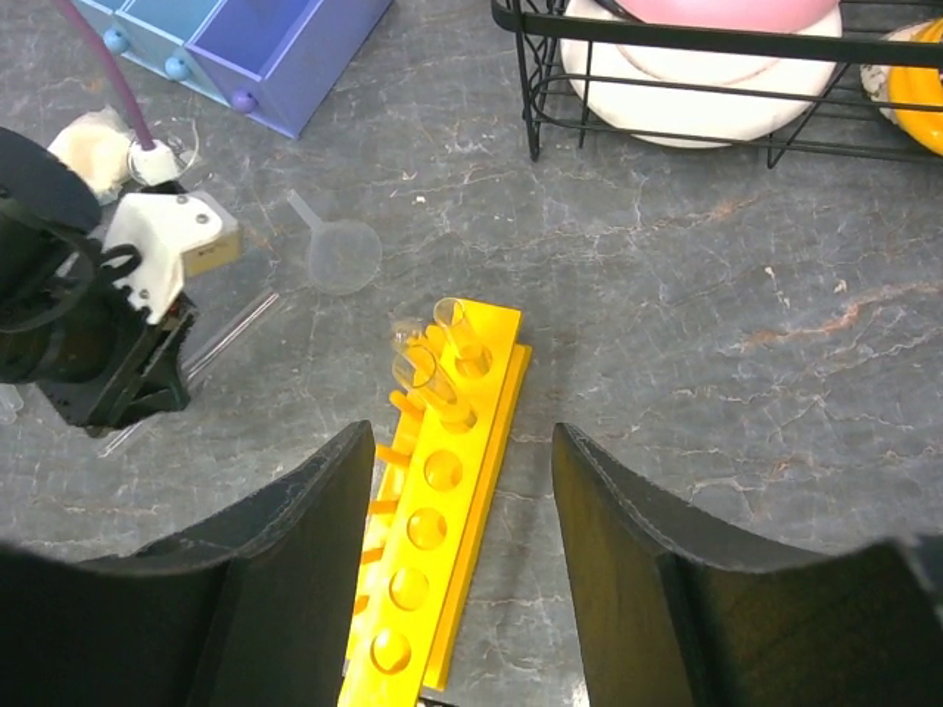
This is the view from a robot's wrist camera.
### In this wrist-camera shot, is the test tube @ (x=460, y=419) to the right or the left of the rack @ (x=840, y=124)?
left

### To be placed on the test tube @ (x=460, y=419), does the rack @ (x=840, y=124) have to go down or up in the frame?
down

### If the gripper moves 40 mm forward, will its fingertips overshoot the test tube @ (x=460, y=419)? Return a boolean.
false

